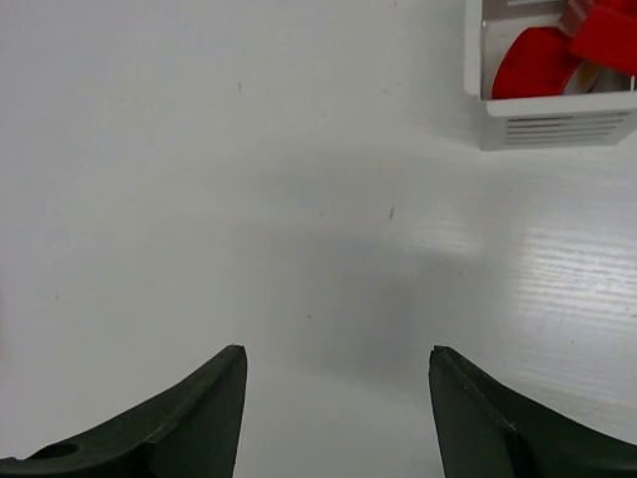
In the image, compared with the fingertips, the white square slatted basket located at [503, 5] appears higher.
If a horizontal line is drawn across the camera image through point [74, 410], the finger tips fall above it.
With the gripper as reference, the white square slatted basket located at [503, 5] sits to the right.
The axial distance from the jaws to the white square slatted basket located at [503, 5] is 21 centimeters.
